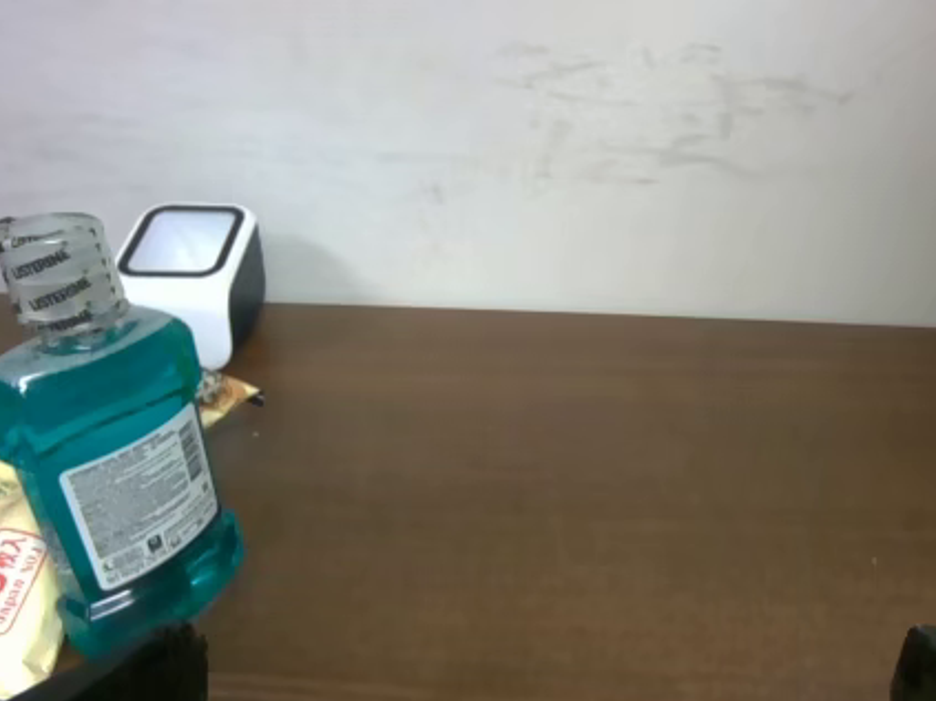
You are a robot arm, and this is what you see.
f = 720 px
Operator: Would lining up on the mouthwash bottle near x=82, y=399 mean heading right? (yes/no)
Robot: No.
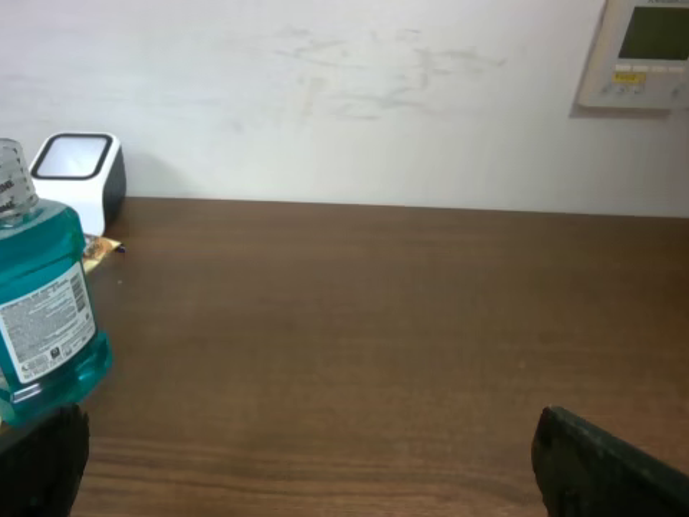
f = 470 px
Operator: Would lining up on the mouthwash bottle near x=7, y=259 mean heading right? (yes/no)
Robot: No.
